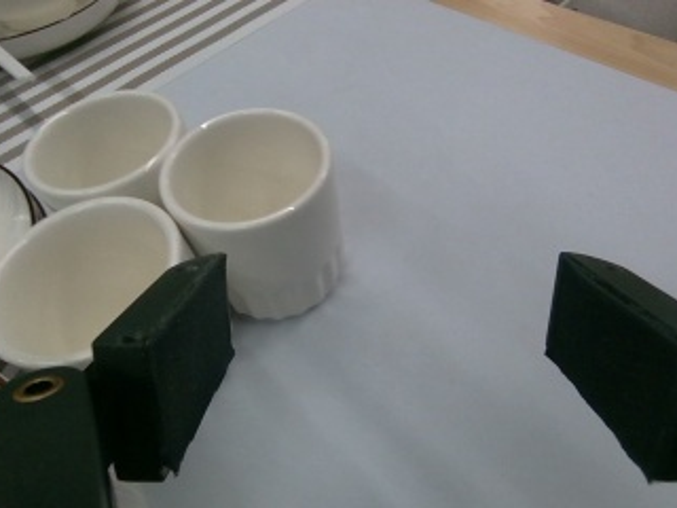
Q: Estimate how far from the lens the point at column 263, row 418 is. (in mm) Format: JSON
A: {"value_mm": 184}
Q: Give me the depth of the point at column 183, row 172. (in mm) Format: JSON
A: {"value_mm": 178}
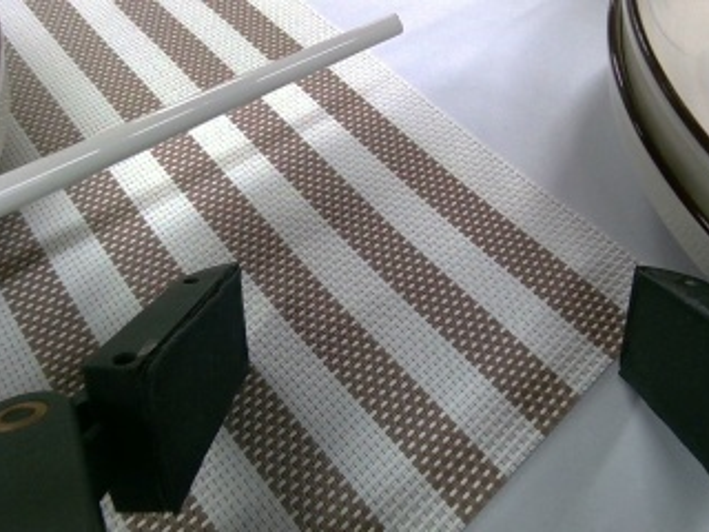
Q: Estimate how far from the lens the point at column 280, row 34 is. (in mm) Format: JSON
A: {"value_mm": 155}
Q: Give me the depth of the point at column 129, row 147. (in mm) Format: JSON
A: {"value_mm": 85}
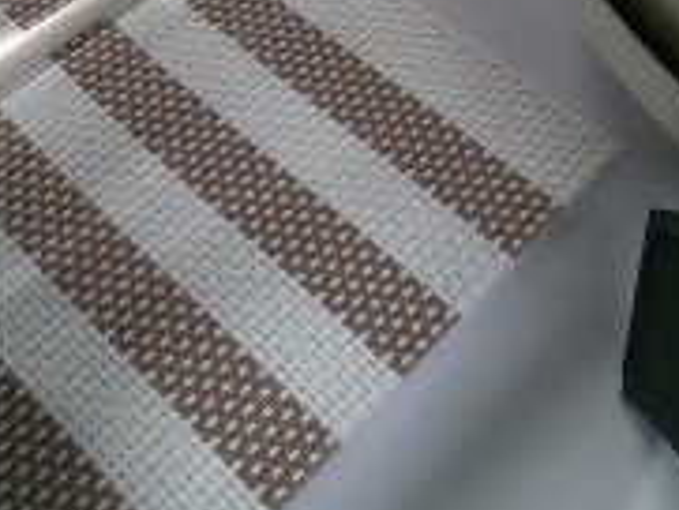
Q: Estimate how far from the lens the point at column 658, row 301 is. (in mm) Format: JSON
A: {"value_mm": 88}
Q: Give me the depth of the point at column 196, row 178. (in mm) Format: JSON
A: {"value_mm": 112}
